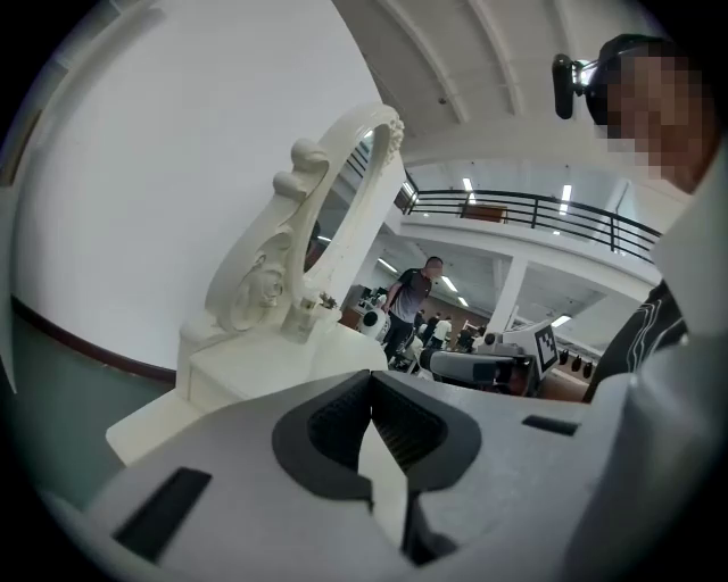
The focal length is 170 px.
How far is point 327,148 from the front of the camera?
0.237 meters

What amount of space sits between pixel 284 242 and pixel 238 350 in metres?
0.187

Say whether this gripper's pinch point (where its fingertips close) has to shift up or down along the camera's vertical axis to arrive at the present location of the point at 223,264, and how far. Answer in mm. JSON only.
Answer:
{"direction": "up", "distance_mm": 85}

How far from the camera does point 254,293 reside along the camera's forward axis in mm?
241

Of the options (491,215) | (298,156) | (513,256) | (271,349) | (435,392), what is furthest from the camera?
(491,215)

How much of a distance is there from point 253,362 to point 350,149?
0.402 meters

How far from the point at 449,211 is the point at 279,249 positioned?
3.621m

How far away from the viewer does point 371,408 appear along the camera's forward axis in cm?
9.9

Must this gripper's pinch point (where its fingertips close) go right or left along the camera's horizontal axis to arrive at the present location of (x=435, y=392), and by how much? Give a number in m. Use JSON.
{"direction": "right", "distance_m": 0.024}

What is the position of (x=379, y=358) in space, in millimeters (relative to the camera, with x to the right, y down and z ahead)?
(63, 327, 755)

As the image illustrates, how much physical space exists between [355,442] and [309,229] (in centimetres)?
32.1

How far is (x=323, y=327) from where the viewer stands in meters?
0.541

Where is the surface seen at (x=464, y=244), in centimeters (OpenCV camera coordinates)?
(164.0, -71.6, 257.5)

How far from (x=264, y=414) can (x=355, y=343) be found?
765 mm

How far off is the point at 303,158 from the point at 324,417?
29.5 centimetres

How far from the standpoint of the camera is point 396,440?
2.94 inches

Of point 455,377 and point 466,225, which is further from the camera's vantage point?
point 466,225

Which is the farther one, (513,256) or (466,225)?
(466,225)

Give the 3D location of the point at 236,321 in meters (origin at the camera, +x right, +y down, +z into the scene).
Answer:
(-0.196, 0.050, 0.221)

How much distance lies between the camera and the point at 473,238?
2490 millimetres

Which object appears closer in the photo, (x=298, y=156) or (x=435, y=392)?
(x=435, y=392)

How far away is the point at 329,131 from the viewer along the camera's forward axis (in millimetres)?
239

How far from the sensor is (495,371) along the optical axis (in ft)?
0.498

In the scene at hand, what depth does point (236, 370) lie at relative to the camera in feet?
0.595

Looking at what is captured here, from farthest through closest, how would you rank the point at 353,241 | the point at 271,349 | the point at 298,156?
the point at 353,241, the point at 271,349, the point at 298,156

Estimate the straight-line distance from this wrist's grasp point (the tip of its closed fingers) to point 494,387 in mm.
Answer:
166

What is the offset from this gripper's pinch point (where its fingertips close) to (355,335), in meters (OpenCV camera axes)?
(-0.064, 0.209, 0.805)
